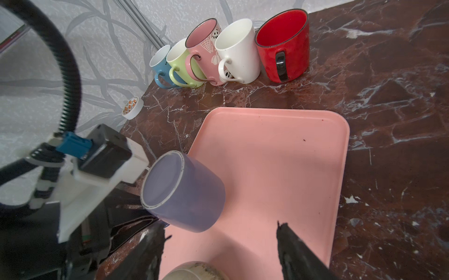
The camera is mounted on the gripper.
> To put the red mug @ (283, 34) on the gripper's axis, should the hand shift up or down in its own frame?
You'd move up.
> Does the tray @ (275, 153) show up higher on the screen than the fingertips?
Yes.
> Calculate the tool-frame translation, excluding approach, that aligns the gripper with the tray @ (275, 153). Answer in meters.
Shift 0.098 m right and 0.049 m down.
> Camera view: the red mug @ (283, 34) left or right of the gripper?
Right, judging by the image.
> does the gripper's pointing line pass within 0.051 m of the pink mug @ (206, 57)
no
